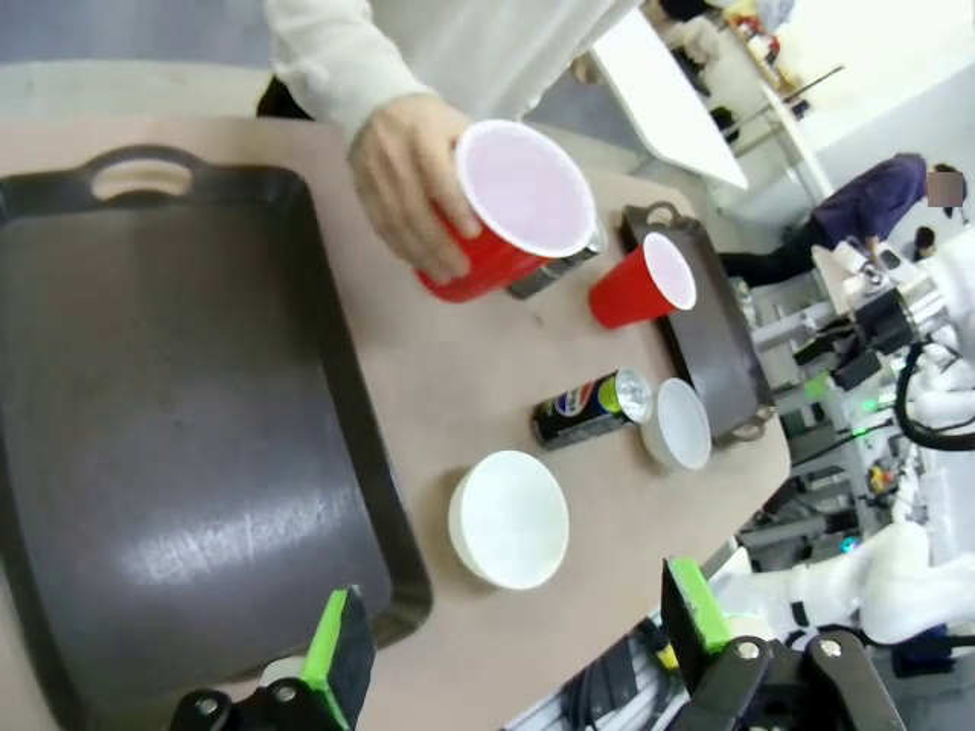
Before grasping, the arm should get the red cup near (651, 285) into the image centre. Should the camera yaw left or right?
(1) right
(2) left
1

To spot the red cup near the beginning of an edge-to-edge sweep of the photo, should the sweep begin at the left or right edge?
(1) left
(2) right
2

